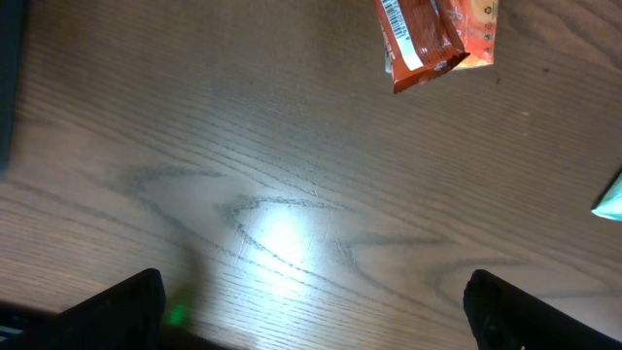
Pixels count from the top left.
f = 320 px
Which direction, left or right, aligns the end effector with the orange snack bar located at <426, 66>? right
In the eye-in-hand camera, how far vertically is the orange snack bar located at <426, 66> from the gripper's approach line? 4.7 cm up
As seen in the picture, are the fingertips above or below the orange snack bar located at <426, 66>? below
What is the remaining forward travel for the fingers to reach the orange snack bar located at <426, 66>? ~13.8 cm
